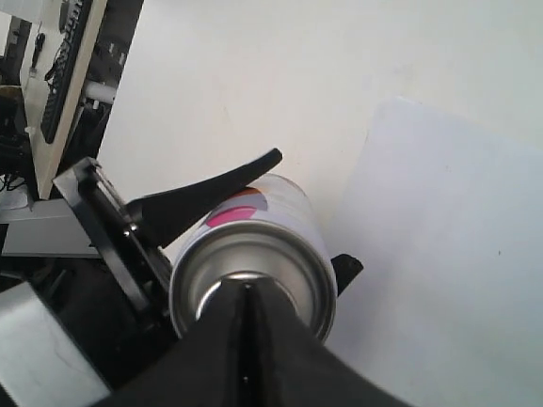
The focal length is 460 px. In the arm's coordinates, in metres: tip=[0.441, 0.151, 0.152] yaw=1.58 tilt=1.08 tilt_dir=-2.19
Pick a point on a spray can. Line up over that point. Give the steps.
Spray can: pixel (265, 240)
Spot straight below the gripper: (332, 334)
Error right in the image ≈ -0.007 m
Error up in the image ≈ 0.027 m
Image right, in the arm's axes = (cos(yaw), sin(yaw)) = (cos(1.58), sin(1.58)) = (-0.009, 1.000)
Image up, in the arm's axes = (-sin(yaw), cos(yaw)) = (-1.000, -0.009)
Move = error right · image right + error up · image up = -0.007 · (-0.009, 1.000) + 0.027 · (-1.000, -0.009) = (-0.027, -0.007) m
Goal = tip + move = (0.441, 0.151) + (-0.027, -0.007) = (0.414, 0.144) m
Length of the move = √((-0.027)² + (-0.007)²) = 0.028 m
Lined up before moving (within 0.02 m)? 0.028 ≥ 0.02, so no
